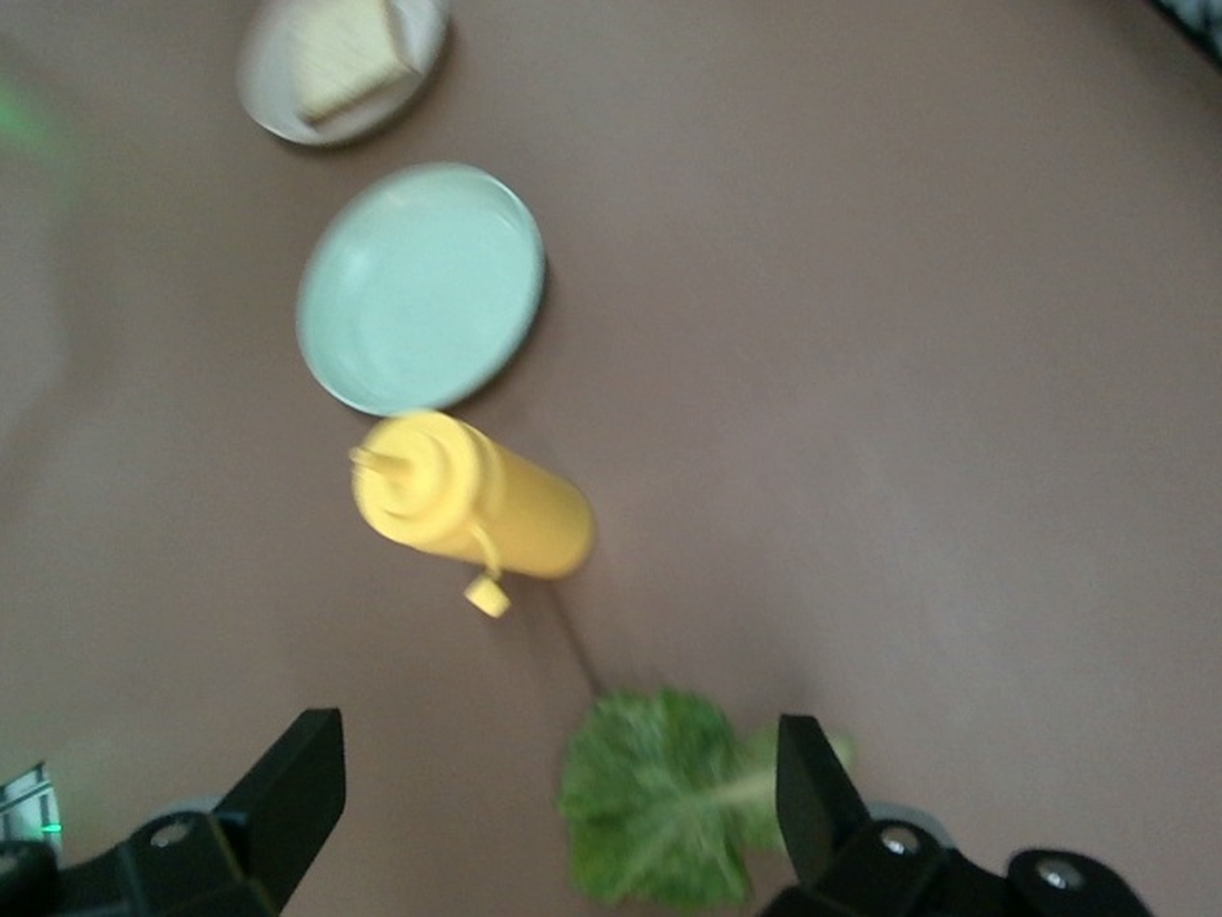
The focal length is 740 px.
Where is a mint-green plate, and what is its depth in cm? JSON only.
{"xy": [422, 285], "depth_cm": 56.2}
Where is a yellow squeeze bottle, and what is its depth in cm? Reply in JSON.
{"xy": [440, 488], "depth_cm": 31.7}
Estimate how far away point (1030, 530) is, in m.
0.397
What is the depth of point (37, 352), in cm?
69.3
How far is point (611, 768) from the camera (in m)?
0.419
